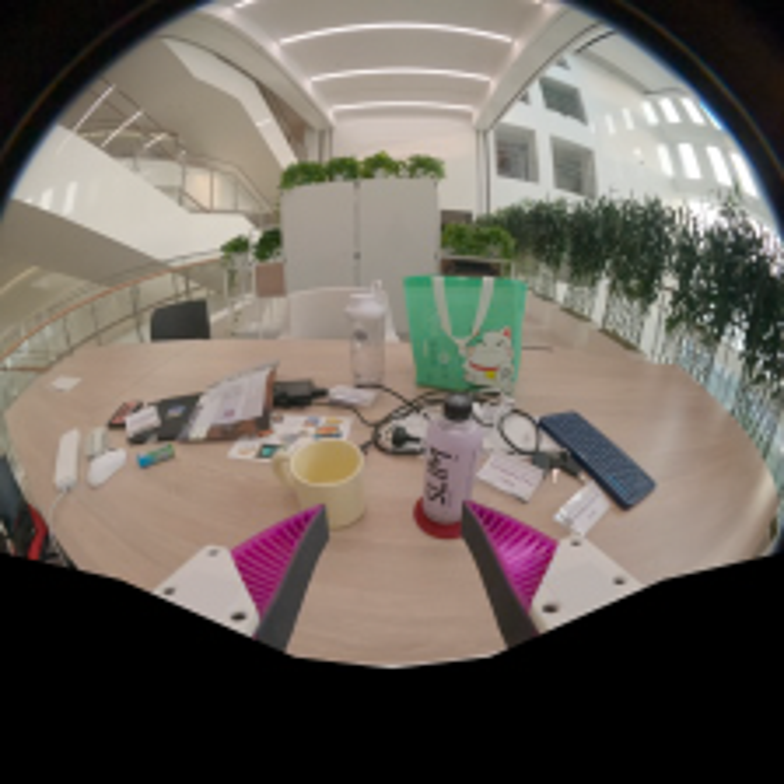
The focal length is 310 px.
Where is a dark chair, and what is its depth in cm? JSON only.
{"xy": [180, 320], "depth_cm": 146.9}
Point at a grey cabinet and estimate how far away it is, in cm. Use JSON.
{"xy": [362, 236], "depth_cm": 251.1}
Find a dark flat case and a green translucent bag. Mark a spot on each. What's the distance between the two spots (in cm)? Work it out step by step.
Dark flat case: at (596, 460), depth ~ 44.8 cm
Green translucent bag: at (460, 334), depth ~ 63.0 cm
Gap across the image ~ 33.0 cm
Depth gap = 63.0 - 44.8 = 18.2 cm
Total distance = sqrt(gap across the image**2 + depth gap**2) = sqrt(33.0**2 + 18.2**2) = 37.7 cm
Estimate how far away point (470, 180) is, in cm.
434.0
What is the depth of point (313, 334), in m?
1.158
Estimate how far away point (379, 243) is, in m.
2.535
